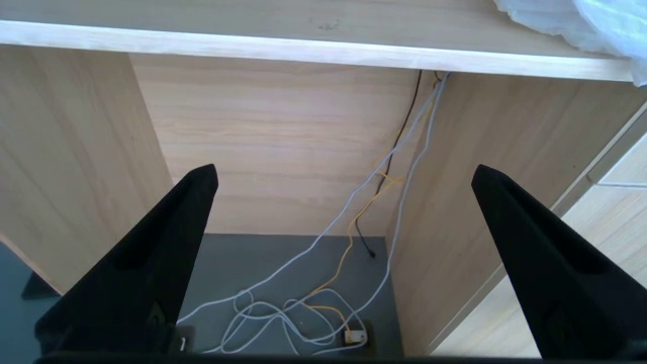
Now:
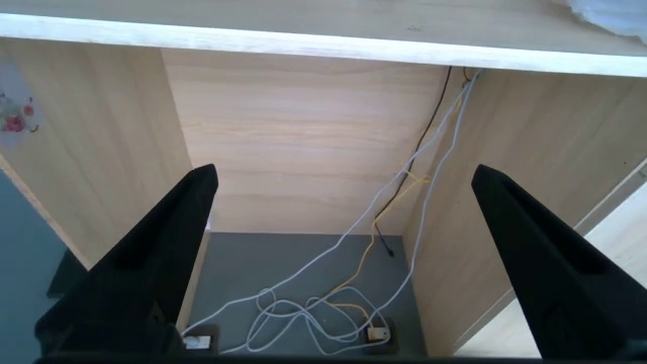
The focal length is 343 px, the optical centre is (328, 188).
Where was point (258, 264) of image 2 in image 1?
[236, 265]
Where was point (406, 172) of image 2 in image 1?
[382, 173]
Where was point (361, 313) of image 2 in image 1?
[338, 316]
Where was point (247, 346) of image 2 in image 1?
[221, 348]
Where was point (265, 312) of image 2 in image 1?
[241, 314]
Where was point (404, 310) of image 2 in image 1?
[383, 313]
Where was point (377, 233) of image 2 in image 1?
[358, 234]
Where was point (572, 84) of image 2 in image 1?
[530, 85]
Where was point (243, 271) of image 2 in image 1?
[221, 272]
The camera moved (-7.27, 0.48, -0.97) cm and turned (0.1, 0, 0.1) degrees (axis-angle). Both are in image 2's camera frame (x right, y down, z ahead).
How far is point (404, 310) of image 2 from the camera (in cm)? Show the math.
Same point in image 1: (383, 313)
Lens distortion: small
Corrected for the turn = (383, 313) rotated by (-0.1, 0, -0.1) degrees = (383, 314)
Shift in x = 383 - 404 = -21 px
Pixels from centre = 383 - 328 = 55 px
Depth = (focal length * move right - pixels from centre * move ahead) / shift = (343 * (-7.27) - 55 * (-0.97)) / (-21) = (-2493.61 - (-53.35)) / (-21) = -2440.26 / (-21) = 116.2 cm
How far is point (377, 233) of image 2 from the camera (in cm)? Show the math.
Same point in image 1: (358, 234)
Lens distortion: small
Corrected for the turn = (358, 234) rotated by (-0.1, 0, -0.1) degrees = (358, 235)
Shift in x = 358 - 377 = -19 px
Pixels from centre = 358 - 328 = 30 px
Depth = (focal length * move right - pixels from centre * move ahead) / shift = (343 * (-7.27) - 30 * (-0.97)) / (-19) = (-2493.61 - (-29.1)) / (-19) = -2464.51 / (-19) = 129.7 cm
